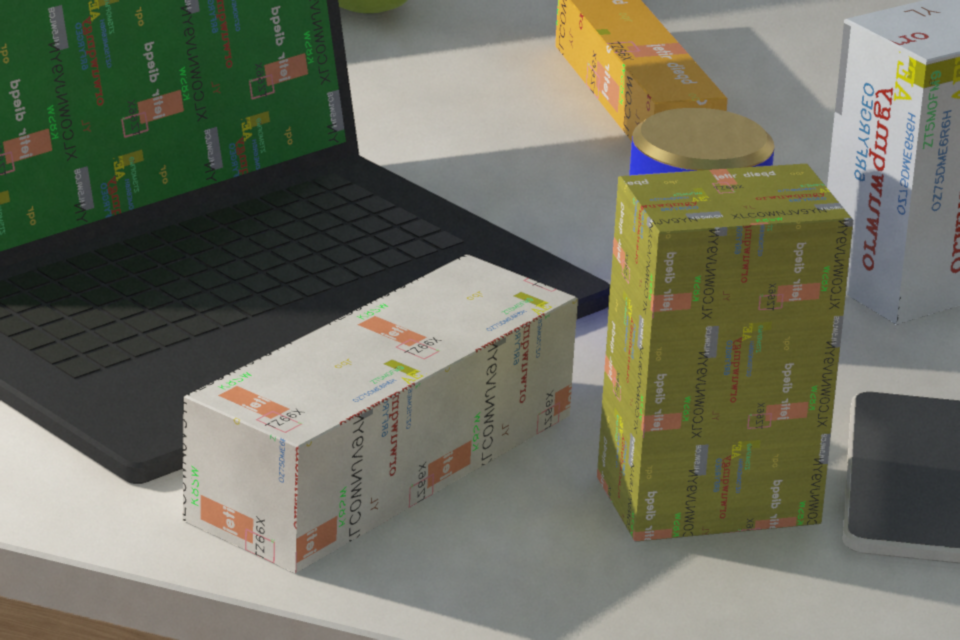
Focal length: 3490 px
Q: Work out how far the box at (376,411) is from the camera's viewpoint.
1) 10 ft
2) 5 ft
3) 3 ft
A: 2
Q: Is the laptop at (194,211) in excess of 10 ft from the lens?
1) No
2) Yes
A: 1
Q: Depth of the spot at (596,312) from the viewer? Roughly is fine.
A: 6 ft
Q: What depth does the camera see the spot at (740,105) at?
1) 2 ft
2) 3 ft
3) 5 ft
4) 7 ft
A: 4
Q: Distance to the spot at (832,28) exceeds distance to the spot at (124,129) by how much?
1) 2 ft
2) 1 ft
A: 2
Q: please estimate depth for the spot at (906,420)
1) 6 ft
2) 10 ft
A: 1
